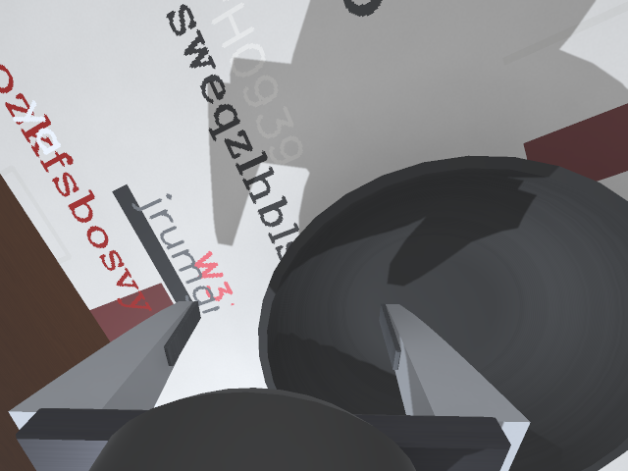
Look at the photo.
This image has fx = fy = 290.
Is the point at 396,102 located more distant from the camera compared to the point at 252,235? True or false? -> false
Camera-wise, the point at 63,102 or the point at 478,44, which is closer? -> The closer one is the point at 478,44.
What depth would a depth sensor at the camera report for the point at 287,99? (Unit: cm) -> Close to 10.2 cm.
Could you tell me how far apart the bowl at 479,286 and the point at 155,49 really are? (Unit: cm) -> Around 14.7 cm.
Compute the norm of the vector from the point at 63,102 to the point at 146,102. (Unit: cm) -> It's about 3.5 cm.
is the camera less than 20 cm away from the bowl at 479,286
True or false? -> true
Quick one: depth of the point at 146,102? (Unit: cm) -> Estimated at 10.9 cm.
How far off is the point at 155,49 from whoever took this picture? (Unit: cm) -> 10.3 cm from the camera.
